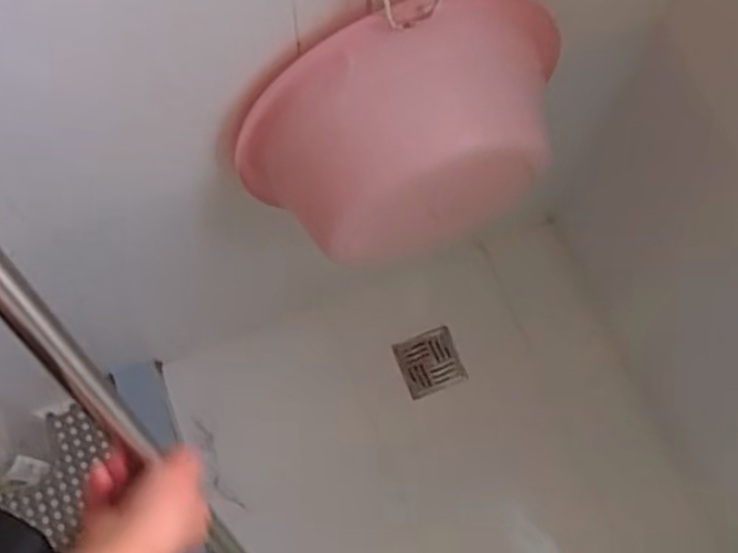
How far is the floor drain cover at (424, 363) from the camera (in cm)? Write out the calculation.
Endpoints: (400, 373), (457, 350)
Physical size: about 10.6 cm
Size in the image = sqrt((457 - 400)^2 + (373 - 350)^2) = 61 px
Focal length: about 760 px
Distance from the camera = focal length * physical size / size in the image = 760 * 10.6 / 61 = 132.1 cm
